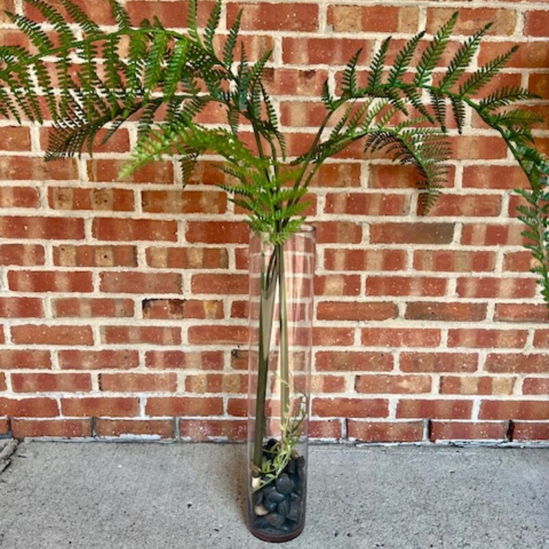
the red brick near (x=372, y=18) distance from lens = 1.93 m
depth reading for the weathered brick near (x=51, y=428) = 2.19 m
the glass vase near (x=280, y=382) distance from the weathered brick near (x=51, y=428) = 0.72 m
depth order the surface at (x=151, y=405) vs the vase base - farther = The surface at (x=151, y=405)
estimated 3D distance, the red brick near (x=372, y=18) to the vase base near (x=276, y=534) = 1.11 m
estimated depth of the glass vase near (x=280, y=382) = 1.77 m
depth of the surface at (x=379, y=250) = 2.06 m
